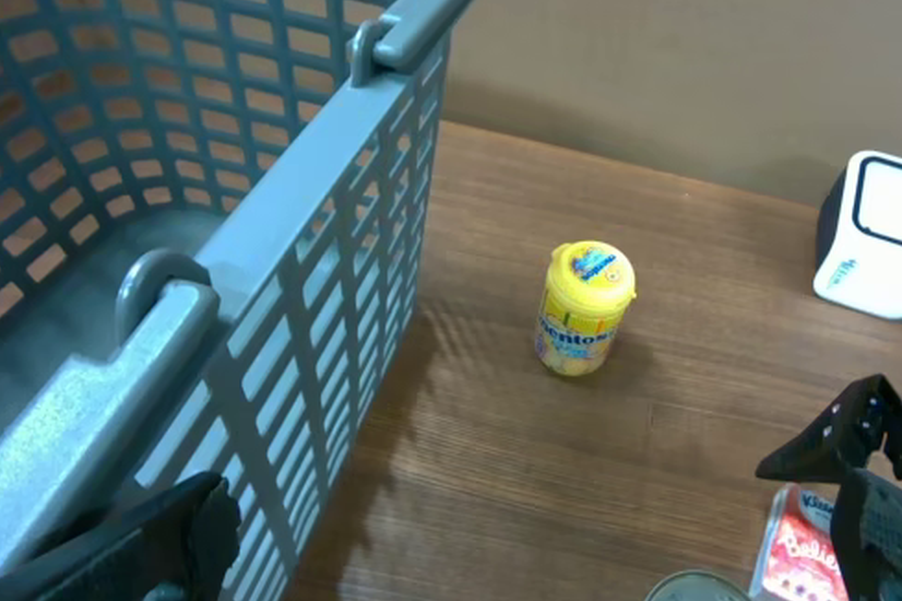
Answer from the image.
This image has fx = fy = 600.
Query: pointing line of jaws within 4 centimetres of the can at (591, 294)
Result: no
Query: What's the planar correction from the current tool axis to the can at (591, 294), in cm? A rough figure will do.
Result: right: 3 centimetres, down: 9 centimetres
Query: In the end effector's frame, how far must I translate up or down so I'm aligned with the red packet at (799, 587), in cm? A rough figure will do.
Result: down: 22 centimetres
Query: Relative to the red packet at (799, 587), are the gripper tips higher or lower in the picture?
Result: higher
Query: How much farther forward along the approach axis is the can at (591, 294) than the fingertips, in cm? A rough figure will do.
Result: approximately 26 centimetres
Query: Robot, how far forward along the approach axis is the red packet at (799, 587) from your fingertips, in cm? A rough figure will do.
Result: approximately 16 centimetres
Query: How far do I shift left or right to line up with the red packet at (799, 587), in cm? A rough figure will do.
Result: right: 15 centimetres
